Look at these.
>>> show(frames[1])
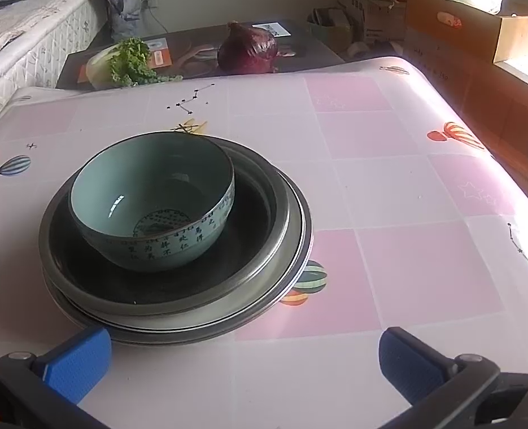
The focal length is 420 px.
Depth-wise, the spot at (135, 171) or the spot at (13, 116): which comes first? the spot at (135, 171)
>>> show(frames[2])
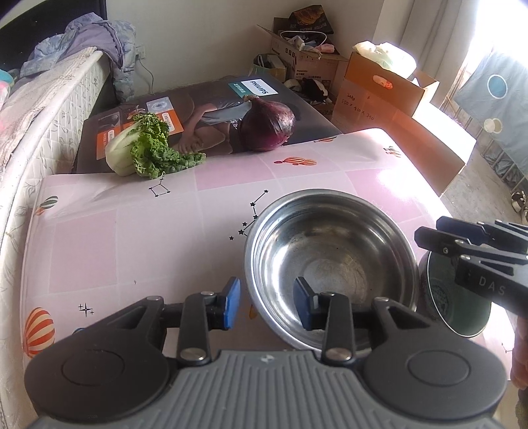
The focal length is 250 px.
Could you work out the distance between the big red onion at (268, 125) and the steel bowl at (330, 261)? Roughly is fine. around 255 millimeters
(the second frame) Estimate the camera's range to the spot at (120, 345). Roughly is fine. around 57 millimeters
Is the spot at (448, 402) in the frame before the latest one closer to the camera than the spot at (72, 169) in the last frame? yes
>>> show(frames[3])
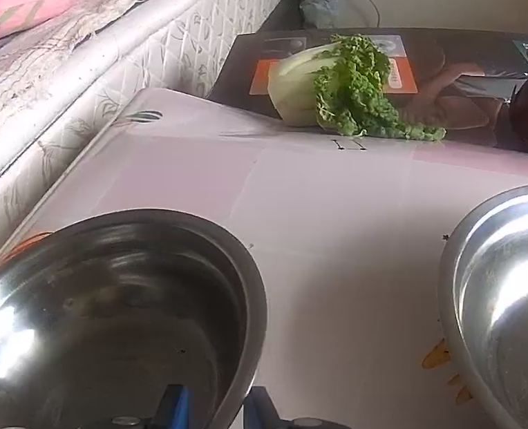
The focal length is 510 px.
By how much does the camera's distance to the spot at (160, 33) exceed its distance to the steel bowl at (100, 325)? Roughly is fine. around 529 millimeters
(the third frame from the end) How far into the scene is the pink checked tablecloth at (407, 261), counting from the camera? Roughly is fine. around 313 millimeters
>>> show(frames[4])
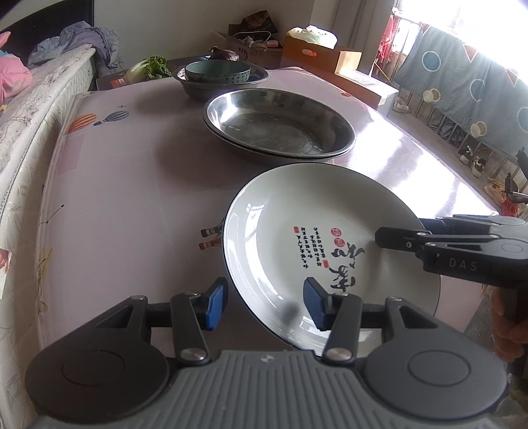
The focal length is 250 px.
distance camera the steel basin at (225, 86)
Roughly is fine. around 329 millimeters
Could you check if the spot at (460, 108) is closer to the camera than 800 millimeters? no
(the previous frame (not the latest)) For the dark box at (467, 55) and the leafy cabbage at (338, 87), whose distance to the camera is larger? the dark box
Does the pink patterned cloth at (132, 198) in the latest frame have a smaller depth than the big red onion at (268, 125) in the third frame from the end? yes
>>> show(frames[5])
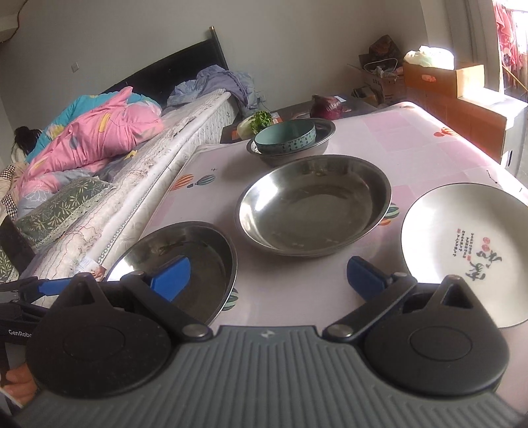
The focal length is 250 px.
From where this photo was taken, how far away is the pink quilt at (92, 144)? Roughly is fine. around 718 millimeters
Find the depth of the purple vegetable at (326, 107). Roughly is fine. around 646 millimeters
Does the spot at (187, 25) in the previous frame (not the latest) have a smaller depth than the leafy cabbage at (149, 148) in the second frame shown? no
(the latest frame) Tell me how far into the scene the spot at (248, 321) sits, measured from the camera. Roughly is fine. around 221 millimeters
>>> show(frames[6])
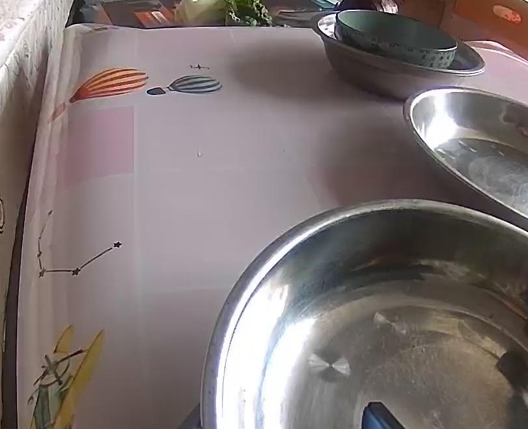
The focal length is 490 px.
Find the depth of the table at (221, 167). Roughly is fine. around 305 millimeters
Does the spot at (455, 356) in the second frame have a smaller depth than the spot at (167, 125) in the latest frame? yes
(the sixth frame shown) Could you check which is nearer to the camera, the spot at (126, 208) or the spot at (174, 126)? the spot at (126, 208)
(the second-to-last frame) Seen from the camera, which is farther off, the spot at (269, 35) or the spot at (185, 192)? the spot at (269, 35)
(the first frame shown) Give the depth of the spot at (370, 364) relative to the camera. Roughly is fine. around 251 millimeters
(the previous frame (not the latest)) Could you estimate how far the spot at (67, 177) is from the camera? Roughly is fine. around 679 millimeters
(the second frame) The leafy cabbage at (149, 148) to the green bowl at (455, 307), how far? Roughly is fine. around 462 millimeters
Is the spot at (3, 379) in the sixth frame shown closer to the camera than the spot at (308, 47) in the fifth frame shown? yes
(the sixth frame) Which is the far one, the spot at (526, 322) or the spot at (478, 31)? the spot at (478, 31)
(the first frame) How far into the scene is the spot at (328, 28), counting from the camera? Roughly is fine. around 1575 millimeters
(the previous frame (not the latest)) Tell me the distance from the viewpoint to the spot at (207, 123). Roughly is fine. around 1112 millimeters
